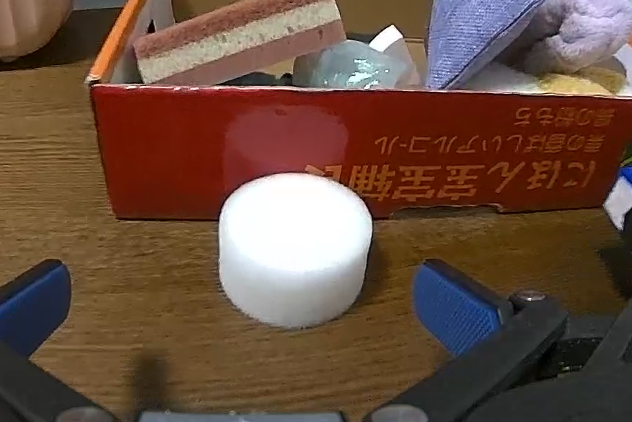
Q: Which side edge, left or right, would the purple pouch leave the frame through if it took the shortest horizontal path out?
A: right
Q: Using the usual image convention with the origin at the top-left corner, which has a greater row index: the white foam puck or the pink layered sponge?
A: the white foam puck
Q: Which has less clearance from the photo's top edge, the white foam puck or the pink layered sponge?
A: the pink layered sponge
Q: Measuring horizontal pixel position from the image's left edge, is the pink layered sponge farther from that edge than the purple pouch?
A: no
